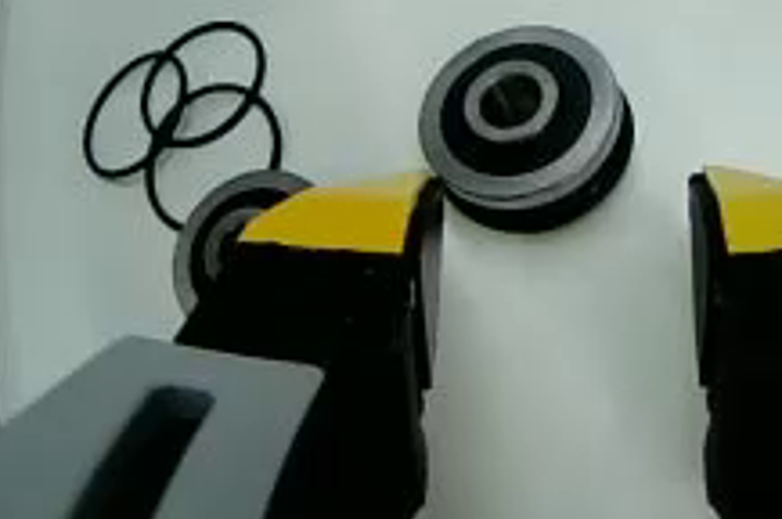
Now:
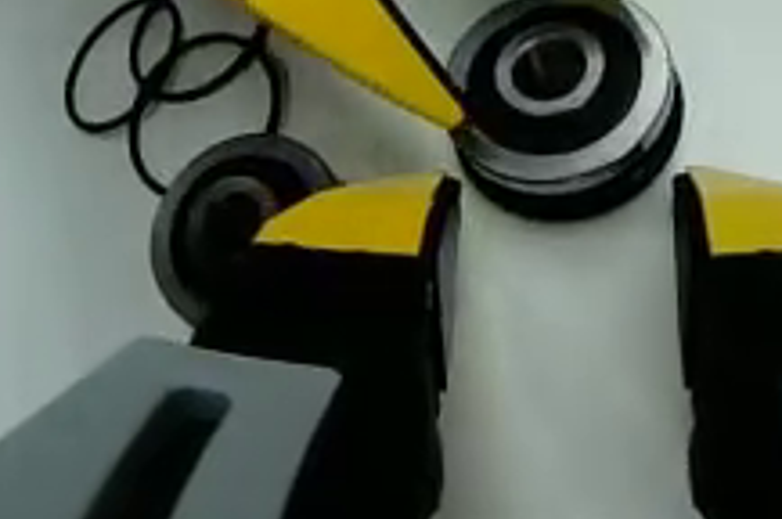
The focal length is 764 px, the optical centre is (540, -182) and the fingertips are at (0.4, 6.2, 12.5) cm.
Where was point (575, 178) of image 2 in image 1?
[537, 194]
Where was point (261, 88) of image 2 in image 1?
[262, 130]
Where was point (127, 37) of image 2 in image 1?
[138, 91]
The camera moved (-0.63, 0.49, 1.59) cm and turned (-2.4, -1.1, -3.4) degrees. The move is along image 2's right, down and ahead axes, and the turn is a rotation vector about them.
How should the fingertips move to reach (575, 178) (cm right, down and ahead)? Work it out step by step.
In image 1: (537, 194)
Lens distortion: too large to triangulate
Depth ≈ 11.4 cm
Right of the camera ≈ 0.6 cm
Down from the camera ≈ 5.9 cm
From the fingertips = (right, down, depth) − fingertips = (0.6, 5.9, 11.4) − (0.4, 6.2, 12.5) = (0.2, -0.3, -1.1) cm
Between the fingers? yes
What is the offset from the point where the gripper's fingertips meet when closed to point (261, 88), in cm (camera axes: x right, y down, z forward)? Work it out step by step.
In image 1: (262, 130)
Lens distortion: too large to triangulate
Depth ≈ 15.9 cm
Right of the camera ≈ -6.4 cm
Down from the camera ≈ 6.2 cm
From the fingertips = (right, down, depth) − fingertips = (-6.4, 6.2, 15.9) − (0.4, 6.2, 12.5) = (-6.8, 0.0, 3.4) cm
Between the fingers? no
